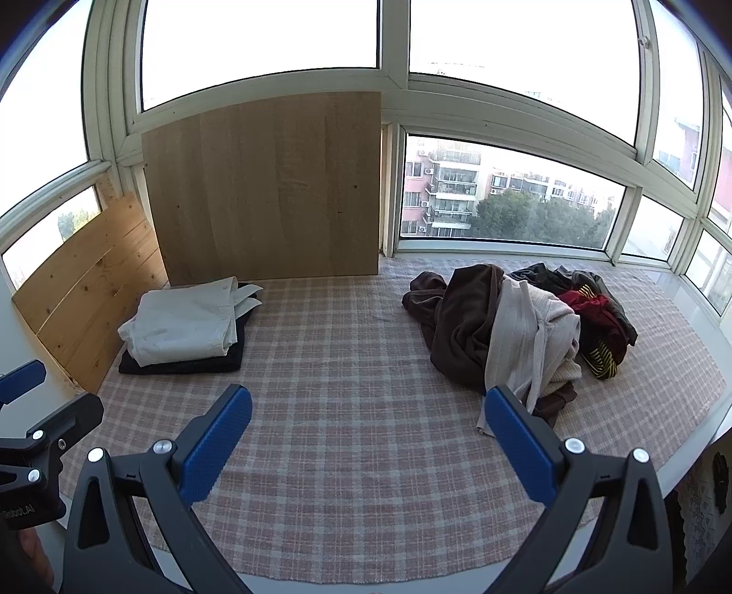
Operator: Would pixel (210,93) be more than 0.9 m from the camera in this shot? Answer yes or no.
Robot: no
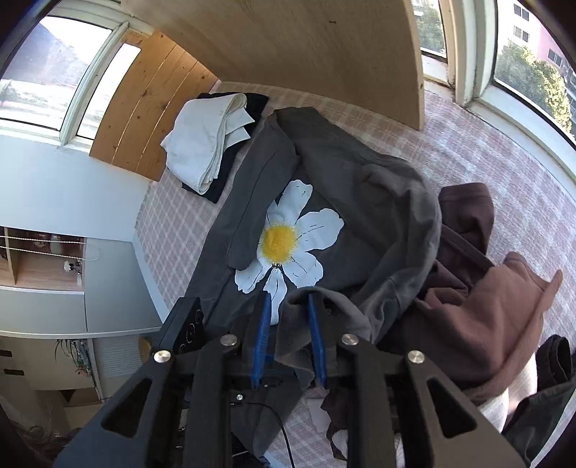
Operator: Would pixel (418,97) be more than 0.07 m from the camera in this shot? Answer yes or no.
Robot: yes
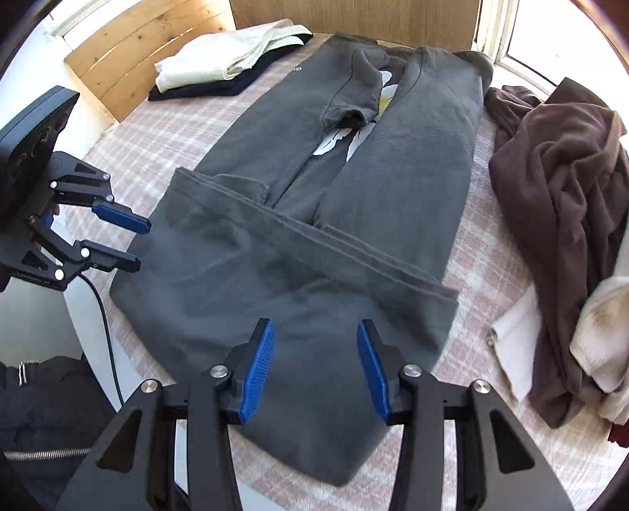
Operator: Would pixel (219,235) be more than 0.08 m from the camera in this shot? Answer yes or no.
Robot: yes
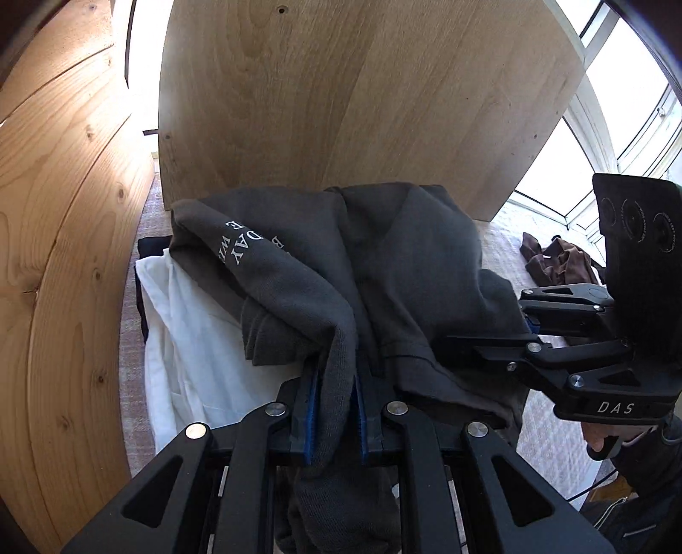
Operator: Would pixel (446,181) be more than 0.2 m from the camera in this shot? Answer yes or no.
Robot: yes
